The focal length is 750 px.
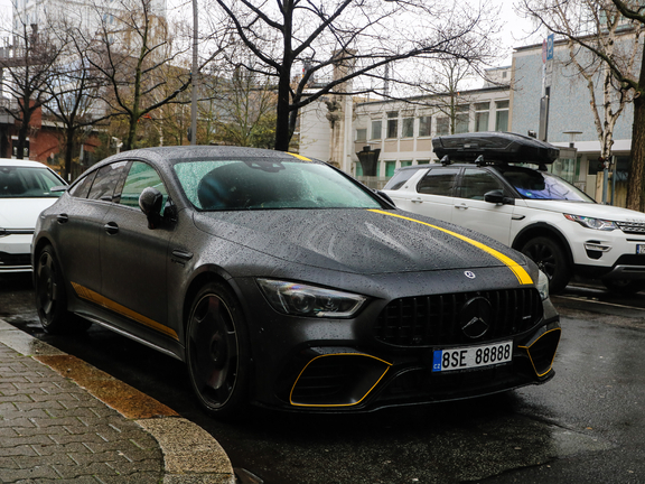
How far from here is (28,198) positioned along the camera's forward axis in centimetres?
980

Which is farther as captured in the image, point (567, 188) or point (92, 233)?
point (567, 188)

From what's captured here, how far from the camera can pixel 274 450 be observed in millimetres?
3599

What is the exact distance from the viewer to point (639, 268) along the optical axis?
9240mm

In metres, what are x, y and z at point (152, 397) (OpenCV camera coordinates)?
(-1.02, 0.93, 4.53)

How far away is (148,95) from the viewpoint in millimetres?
36644

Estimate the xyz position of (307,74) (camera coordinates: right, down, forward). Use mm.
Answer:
(-360, -3981, 17874)

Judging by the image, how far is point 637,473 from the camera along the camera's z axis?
3.34 m

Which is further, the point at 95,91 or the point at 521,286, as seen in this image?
the point at 95,91

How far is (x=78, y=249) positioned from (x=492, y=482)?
3.72 m

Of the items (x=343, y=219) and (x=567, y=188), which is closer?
(x=343, y=219)

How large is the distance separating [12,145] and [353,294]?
58989 millimetres

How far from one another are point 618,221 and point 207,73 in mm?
14434

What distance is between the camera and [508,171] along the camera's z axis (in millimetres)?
10504

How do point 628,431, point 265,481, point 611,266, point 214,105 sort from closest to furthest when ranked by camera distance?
point 265,481, point 628,431, point 611,266, point 214,105

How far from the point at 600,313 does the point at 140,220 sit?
18.2ft

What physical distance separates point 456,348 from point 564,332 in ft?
12.0

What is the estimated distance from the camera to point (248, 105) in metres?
41.4

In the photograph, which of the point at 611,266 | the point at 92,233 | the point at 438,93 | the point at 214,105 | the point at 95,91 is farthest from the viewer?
the point at 214,105

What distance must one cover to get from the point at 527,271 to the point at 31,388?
286cm

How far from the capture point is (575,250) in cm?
936

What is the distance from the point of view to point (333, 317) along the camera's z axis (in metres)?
3.55

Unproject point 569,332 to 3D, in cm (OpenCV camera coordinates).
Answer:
(228, 83, 696)
